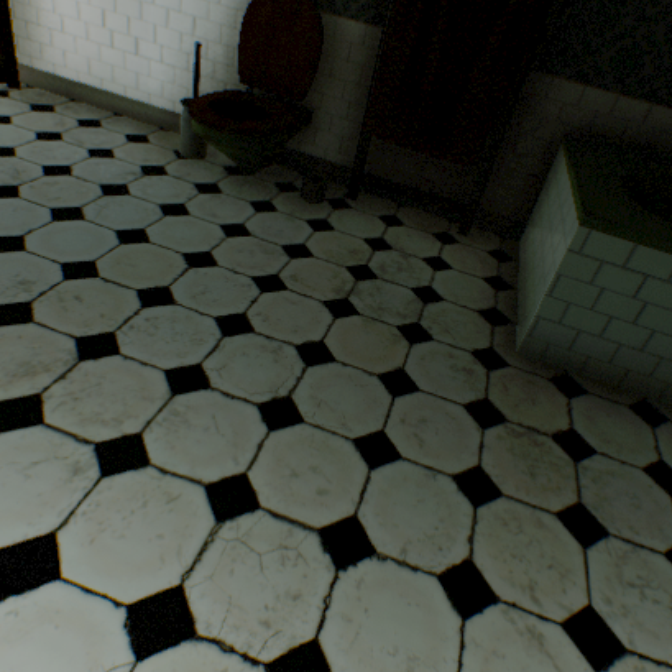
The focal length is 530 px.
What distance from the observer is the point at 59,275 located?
2594 millimetres

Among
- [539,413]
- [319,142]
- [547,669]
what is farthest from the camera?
[319,142]

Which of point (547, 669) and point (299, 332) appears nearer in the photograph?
point (547, 669)

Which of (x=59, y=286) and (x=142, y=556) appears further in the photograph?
(x=59, y=286)

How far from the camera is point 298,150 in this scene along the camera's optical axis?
159 inches

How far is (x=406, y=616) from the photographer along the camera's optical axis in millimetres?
1651

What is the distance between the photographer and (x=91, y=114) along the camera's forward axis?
424 cm

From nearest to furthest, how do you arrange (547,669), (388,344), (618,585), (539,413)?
1. (547,669)
2. (618,585)
3. (539,413)
4. (388,344)

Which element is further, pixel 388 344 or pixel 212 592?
pixel 388 344

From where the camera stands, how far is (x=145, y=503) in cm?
179

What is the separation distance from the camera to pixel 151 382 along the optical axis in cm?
218

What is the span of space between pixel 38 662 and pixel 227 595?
46 cm

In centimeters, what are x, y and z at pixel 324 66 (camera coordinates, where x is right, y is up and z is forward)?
(-8, 194, 362)

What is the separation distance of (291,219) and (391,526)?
7.27 feet

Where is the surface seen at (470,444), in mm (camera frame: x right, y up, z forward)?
(572, -446, 2223)

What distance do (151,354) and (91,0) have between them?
323 centimetres

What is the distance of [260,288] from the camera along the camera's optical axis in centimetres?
281

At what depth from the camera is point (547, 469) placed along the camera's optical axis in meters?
2.19

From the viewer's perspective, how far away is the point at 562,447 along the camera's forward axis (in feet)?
7.55

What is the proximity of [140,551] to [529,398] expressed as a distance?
1764mm

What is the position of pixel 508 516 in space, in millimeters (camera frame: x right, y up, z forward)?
(646, -662, 1982)

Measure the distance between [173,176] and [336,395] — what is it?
2218 mm

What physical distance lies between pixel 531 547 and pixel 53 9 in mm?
4855
